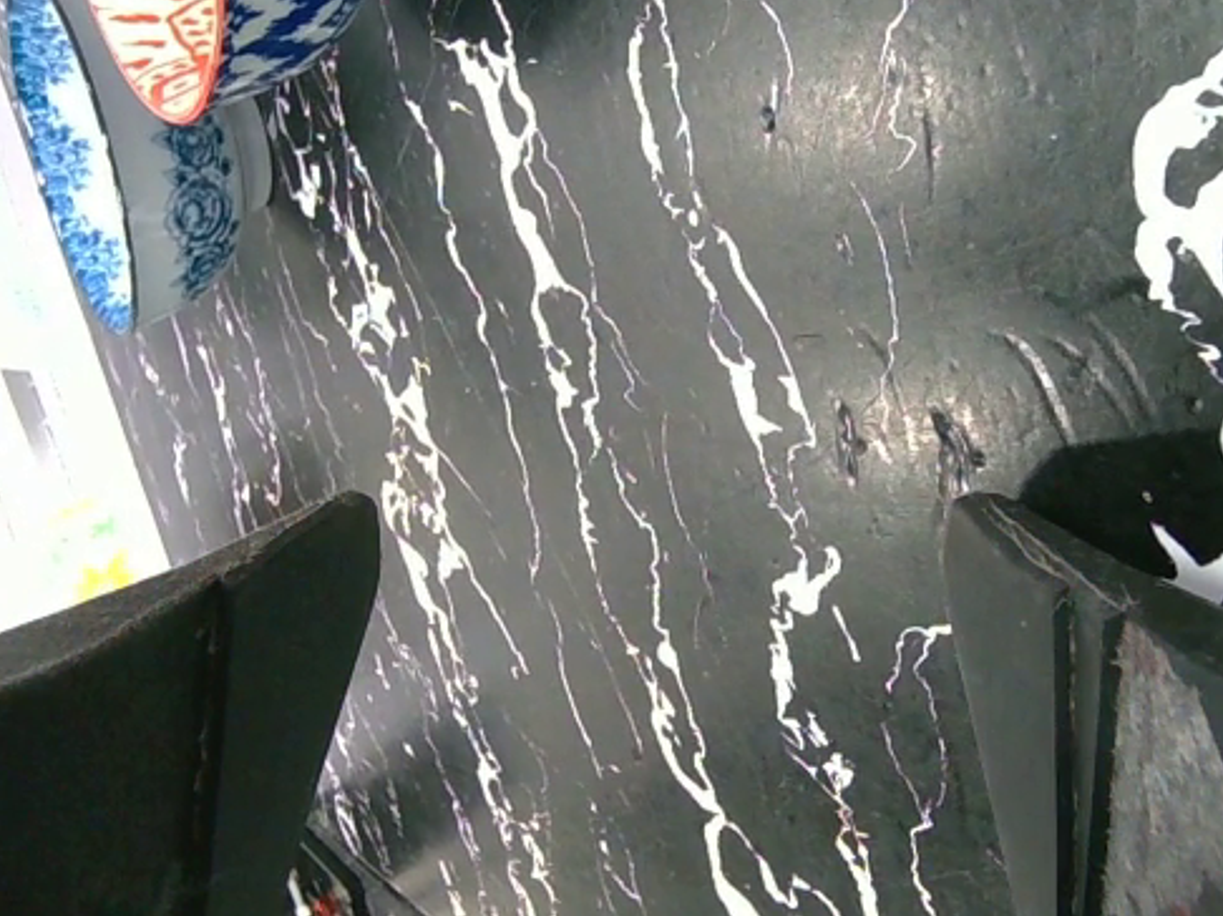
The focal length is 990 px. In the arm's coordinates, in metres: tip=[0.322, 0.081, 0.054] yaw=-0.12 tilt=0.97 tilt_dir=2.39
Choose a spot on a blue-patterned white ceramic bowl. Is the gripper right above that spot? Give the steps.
Blue-patterned white ceramic bowl: at (149, 197)
Spot straight below the gripper: (840, 437)
Error right in the picture ≈ -0.219 m
Error up in the picture ≈ 0.018 m
Picture right, in the arm's axes = (cos(yaw), sin(yaw)) = (cos(-0.12), sin(-0.12)) = (0.993, -0.120)
Picture up, in the arm's axes = (-sin(yaw), cos(yaw)) = (0.120, 0.993)
Move = error right × picture right + error up × picture up = -0.219 × (0.993, -0.120) + 0.018 × (0.120, 0.993) = (-0.215, 0.044) m
Goal = tip + move = (0.322, 0.081) + (-0.215, 0.044) = (0.107, 0.125) m
Distance to move = √((-0.215)² + 0.044²) = 0.219 m
Lined up (within 0.02 m)? 0.219 ≥ 0.02, so no
